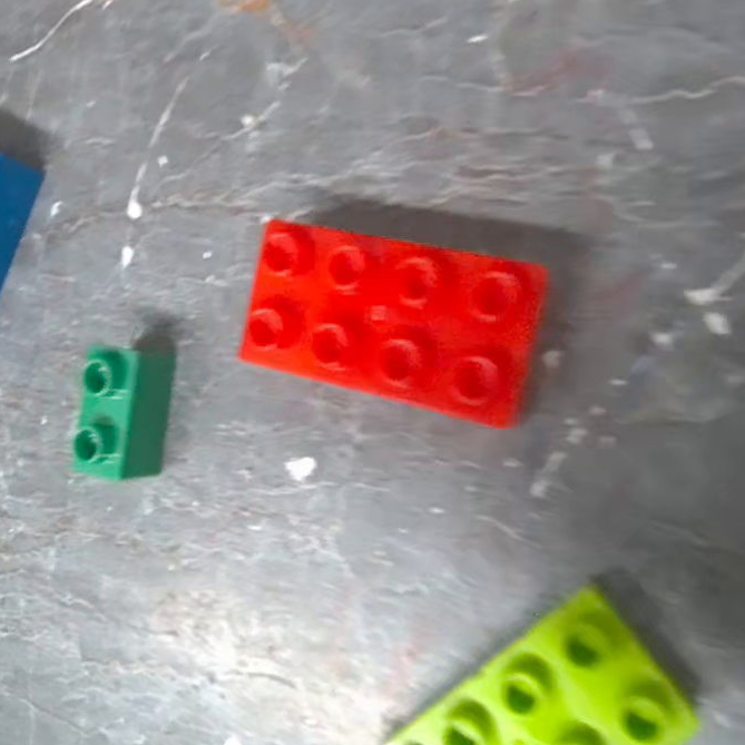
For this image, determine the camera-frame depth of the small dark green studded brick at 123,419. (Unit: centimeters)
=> ~18.7 centimeters
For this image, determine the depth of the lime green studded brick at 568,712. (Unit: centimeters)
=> ~15.1 centimeters
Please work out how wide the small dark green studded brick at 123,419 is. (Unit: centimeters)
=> ~2.1 centimeters
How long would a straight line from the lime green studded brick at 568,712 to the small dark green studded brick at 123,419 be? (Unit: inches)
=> ~4.6 inches
